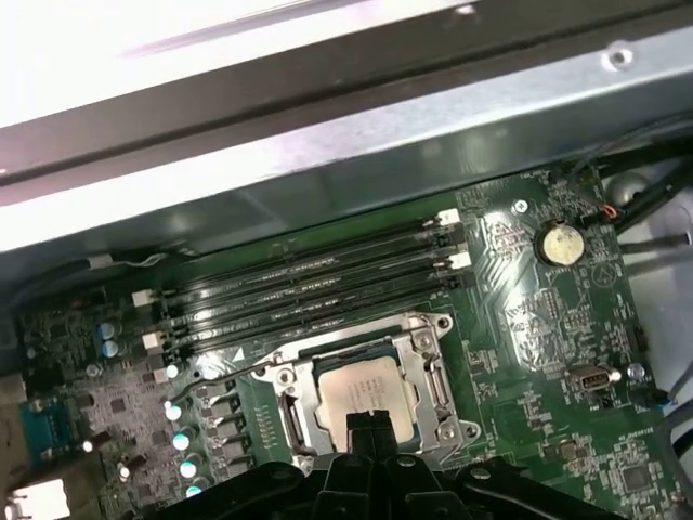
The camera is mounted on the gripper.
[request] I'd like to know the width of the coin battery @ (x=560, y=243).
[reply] 0.9 inches
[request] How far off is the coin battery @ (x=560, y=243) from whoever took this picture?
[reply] 8.2 inches
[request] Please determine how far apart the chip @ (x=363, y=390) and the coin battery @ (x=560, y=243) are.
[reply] 4.7 inches
